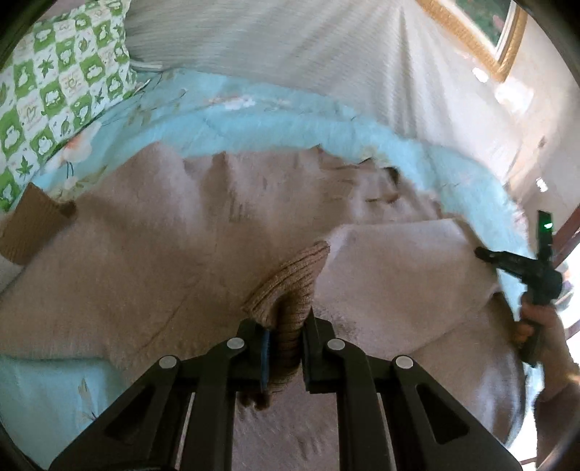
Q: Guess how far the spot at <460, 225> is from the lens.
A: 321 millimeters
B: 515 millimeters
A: A
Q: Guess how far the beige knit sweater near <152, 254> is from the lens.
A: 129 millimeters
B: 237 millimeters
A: A
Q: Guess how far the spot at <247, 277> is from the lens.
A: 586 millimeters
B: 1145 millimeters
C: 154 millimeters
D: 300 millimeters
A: C
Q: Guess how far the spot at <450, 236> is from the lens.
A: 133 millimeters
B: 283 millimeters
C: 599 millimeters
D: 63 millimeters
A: B
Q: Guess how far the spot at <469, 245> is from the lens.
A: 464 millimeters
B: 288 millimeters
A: B
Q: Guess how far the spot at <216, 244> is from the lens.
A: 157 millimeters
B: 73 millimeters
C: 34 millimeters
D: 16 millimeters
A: A
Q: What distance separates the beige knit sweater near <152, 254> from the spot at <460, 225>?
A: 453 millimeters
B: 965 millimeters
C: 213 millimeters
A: A
